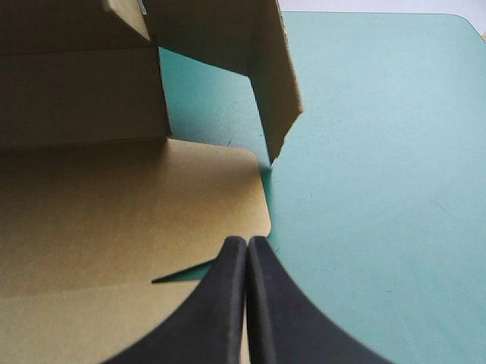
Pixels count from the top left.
Figure out whether the board at (115, 220) lies left or right of the hand.
Left.

Would the board at (115, 220) remain out ahead of the end effector after it moves 0.08 metres forward?
Yes.

